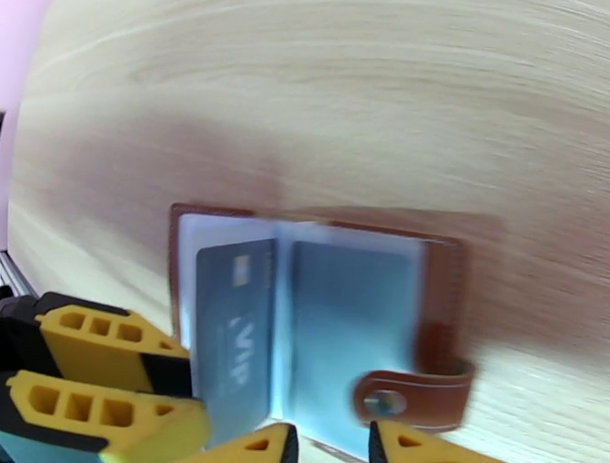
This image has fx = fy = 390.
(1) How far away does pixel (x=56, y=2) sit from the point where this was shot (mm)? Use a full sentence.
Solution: Measured from the camera, pixel (x=56, y=2) is 362 millimeters away.
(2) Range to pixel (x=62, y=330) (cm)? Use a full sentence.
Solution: From the viewpoint of this photo, pixel (x=62, y=330) is 11.2 centimeters away.
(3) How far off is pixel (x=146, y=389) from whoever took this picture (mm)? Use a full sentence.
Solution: Pixel (x=146, y=389) sits 124 millimeters from the camera.
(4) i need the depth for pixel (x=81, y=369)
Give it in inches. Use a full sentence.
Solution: The z-distance from the camera to pixel (x=81, y=369) is 4.5 inches.
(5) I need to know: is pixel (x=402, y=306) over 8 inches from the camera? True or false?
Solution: false
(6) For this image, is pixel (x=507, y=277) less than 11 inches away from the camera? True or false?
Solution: true
